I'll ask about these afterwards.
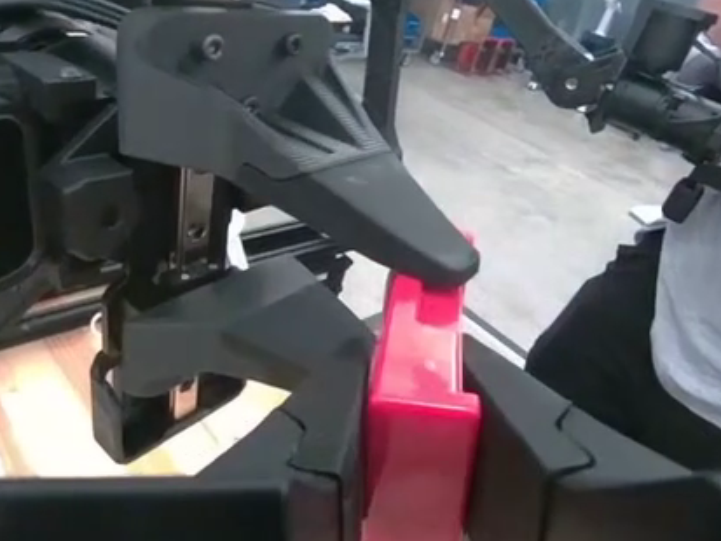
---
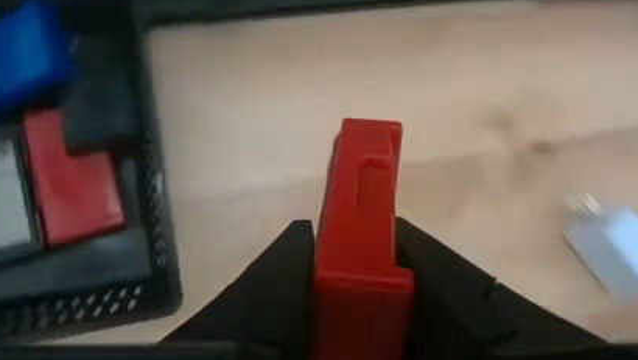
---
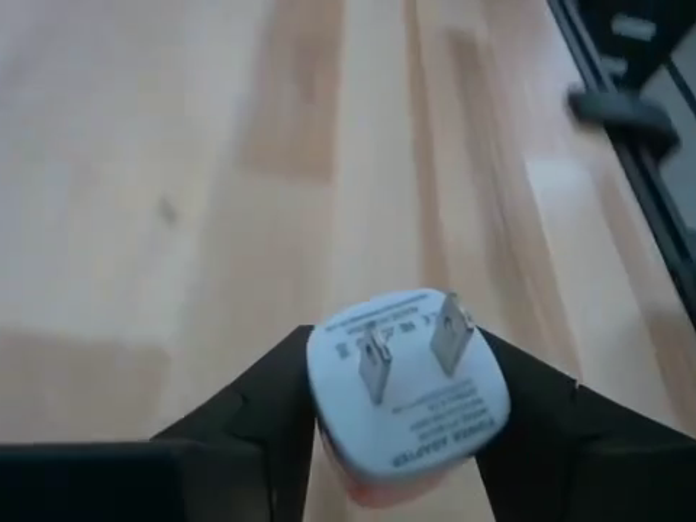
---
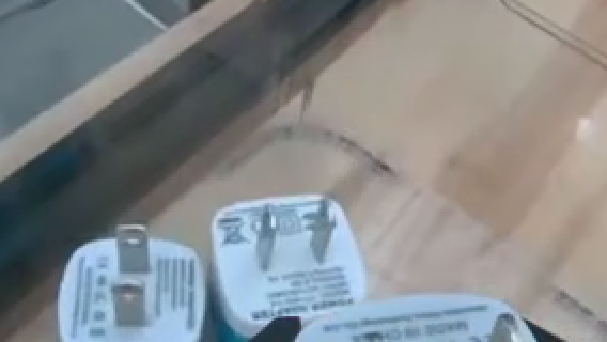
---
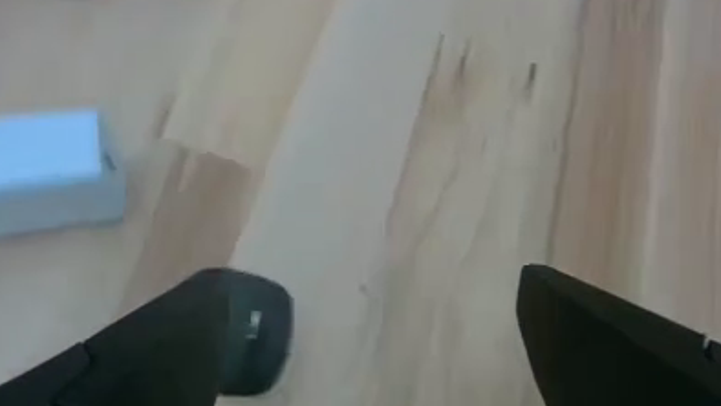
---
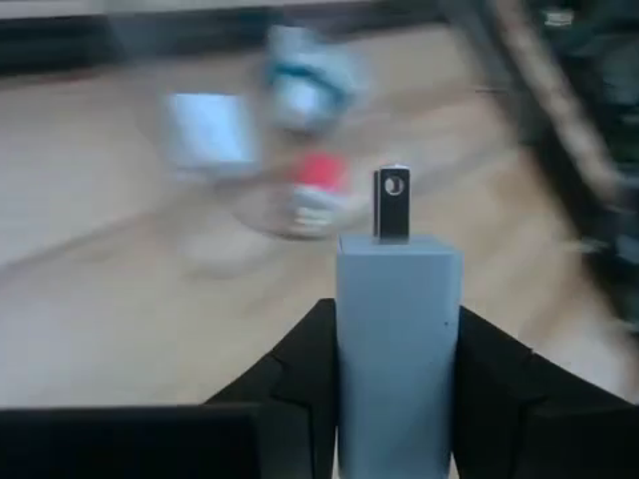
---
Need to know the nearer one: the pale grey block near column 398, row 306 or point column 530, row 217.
the pale grey block near column 398, row 306

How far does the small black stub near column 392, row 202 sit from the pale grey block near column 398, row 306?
~0.9 inches

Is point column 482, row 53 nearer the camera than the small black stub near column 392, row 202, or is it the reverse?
the small black stub near column 392, row 202

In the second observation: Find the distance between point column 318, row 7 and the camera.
~11.3 inches

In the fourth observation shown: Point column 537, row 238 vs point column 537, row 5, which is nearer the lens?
point column 537, row 238

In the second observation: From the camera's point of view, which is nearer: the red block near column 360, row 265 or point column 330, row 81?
the red block near column 360, row 265

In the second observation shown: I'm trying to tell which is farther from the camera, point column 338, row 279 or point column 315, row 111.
point column 315, row 111

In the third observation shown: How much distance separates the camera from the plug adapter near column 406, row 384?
~2.9 inches

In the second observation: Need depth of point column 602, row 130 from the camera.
~12.6 inches

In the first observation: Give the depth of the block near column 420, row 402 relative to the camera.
~2.9 inches

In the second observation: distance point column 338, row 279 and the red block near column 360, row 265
~0.2 inches

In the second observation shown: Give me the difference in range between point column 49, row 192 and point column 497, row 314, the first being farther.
~6.5 inches

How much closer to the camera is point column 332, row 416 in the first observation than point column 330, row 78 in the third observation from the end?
7.0 inches

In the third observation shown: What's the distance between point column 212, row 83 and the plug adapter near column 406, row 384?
~7.3 inches

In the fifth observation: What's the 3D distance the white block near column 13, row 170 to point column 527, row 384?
~6.3 inches

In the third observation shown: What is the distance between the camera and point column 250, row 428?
~2.4 inches

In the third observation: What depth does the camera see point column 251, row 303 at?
~5.9 inches

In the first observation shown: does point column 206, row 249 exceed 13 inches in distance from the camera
nope

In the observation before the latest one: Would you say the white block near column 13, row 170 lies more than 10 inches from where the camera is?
nope

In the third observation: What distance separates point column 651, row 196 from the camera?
~8.9 inches

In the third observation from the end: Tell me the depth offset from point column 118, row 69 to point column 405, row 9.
~2.3 inches

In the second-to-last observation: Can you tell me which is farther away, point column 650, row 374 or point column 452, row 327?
point column 452, row 327

